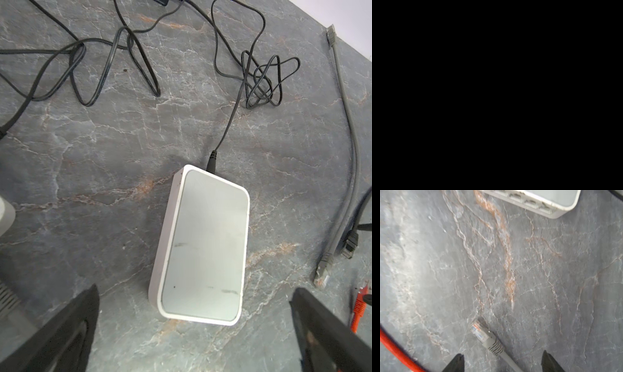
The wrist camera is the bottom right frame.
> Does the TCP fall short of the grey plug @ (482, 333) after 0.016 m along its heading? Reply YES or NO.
YES.
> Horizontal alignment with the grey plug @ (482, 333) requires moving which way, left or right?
Left.
